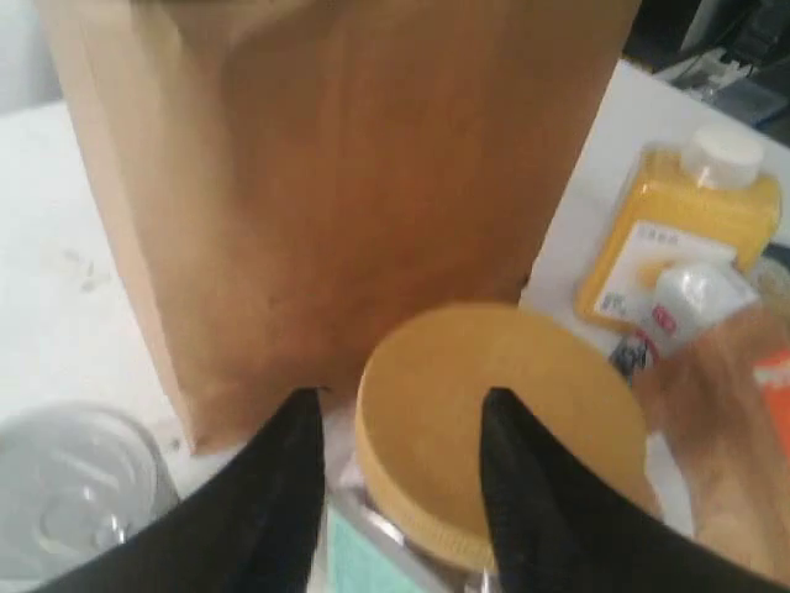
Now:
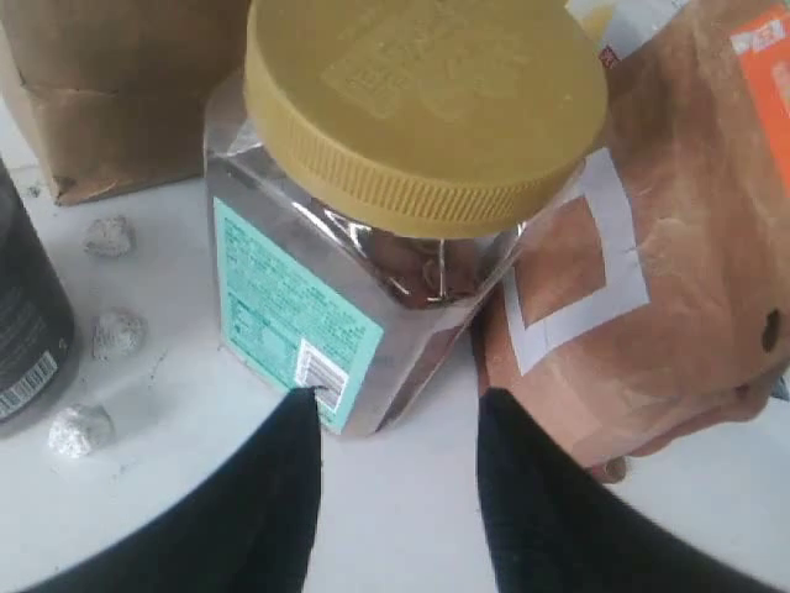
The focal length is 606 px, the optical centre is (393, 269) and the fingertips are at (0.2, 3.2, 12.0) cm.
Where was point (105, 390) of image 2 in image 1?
out of view
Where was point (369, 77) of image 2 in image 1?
[448, 448]
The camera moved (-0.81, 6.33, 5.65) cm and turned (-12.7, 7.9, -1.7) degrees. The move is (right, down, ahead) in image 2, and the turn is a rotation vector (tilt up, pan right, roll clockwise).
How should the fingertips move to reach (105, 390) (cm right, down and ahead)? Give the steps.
Match in image 1: out of view, so can't triangulate
Depth by eye ≈ 23.9 cm
Right of the camera ≈ -11.2 cm
Down from the camera ≈ 4.7 cm
Offset = (right, down, depth) - fingertips = (-11.2, 4.7, 23.9) - (0.2, 3.2, 12.0) = (-11.4, 1.5, 11.9) cm
Between the fingers? no
